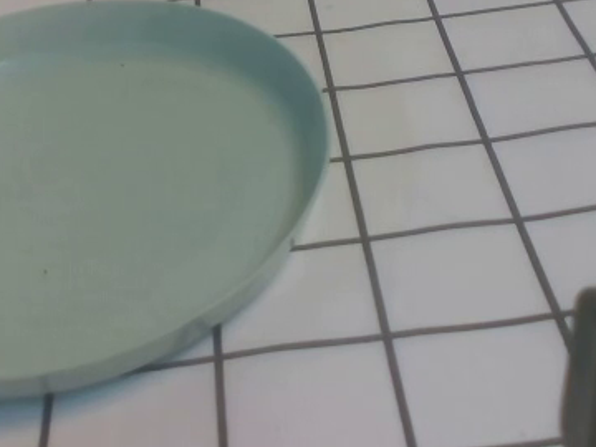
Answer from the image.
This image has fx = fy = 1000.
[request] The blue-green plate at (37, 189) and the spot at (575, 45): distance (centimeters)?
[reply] around 20.7 centimeters
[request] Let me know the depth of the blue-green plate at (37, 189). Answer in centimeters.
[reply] around 34.8 centimeters
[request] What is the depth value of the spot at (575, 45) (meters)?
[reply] around 0.385 meters
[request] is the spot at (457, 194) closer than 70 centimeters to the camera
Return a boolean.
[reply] true
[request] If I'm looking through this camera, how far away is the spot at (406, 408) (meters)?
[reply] around 0.270 meters
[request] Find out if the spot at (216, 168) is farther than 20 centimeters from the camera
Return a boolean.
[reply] true
